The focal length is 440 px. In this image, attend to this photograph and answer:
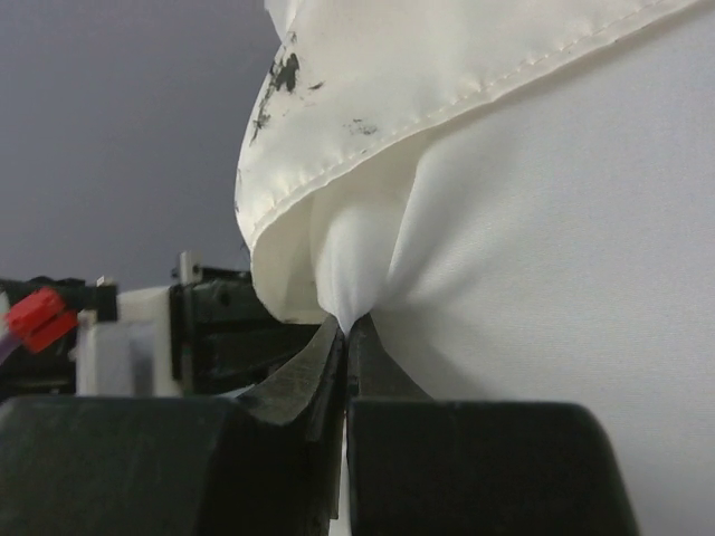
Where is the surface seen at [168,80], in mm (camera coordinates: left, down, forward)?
(279, -260, 613)

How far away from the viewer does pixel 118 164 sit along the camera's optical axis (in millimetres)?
650

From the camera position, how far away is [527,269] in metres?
0.113

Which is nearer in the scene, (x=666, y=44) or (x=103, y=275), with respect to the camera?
(x=666, y=44)

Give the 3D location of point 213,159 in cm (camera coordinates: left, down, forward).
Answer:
(24.8, -17.3, 71.1)

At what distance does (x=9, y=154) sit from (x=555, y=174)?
713 mm

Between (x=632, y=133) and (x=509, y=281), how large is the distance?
0.046 meters

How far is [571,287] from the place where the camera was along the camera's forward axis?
11.0cm

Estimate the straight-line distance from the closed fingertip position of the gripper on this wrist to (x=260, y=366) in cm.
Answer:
11.7

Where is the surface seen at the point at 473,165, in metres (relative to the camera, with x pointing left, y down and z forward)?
(-0.028, -0.026, 0.116)

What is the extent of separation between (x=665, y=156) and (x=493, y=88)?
44 millimetres

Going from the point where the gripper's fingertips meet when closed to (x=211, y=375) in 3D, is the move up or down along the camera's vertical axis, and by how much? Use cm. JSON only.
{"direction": "down", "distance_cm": 3.9}

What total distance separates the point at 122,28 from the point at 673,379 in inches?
26.77

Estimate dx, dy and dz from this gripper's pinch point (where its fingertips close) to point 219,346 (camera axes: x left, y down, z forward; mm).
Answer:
(70, 23, 77)

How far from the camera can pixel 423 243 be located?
123 mm

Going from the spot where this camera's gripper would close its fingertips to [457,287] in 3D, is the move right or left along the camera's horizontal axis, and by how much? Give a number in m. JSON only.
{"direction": "right", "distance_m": 0.031}

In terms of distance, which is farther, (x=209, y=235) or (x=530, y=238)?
(x=209, y=235)

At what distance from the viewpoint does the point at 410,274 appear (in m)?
0.127

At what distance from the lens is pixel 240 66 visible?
642 mm

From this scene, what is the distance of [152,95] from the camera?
0.615 meters

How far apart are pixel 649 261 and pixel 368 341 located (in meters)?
0.070

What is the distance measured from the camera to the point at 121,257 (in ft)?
2.434

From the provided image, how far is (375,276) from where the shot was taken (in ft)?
0.420

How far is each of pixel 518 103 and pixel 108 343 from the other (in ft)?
0.555

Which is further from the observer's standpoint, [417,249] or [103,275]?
[103,275]
